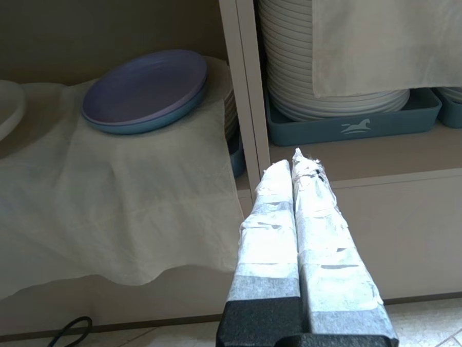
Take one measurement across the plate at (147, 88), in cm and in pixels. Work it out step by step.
Physical size ≈ 19.1 cm
Edges: (82, 112), (207, 67)
Size in pixels = √((207 - 82)² + (112 - 67)²) = 133 px
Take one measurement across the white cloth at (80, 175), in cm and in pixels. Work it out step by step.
Physical size ≈ 31.7 cm
Edges: (71, 86), (91, 274)
Size in pixels = √((91 - 71)² + (274 - 86)²) = 189 px
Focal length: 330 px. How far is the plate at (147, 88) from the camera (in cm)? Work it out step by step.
Distance from the camera = focal length × physical size / size in pixels = 330 × 19.1 / 133 = 47.4 cm
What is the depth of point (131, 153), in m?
0.442
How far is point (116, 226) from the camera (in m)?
0.466
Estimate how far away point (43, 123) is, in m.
0.512
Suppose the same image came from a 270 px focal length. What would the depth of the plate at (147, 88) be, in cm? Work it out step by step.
Distance from the camera = focal length × physical size / size in pixels = 270 × 19.1 / 133 = 38.8 cm
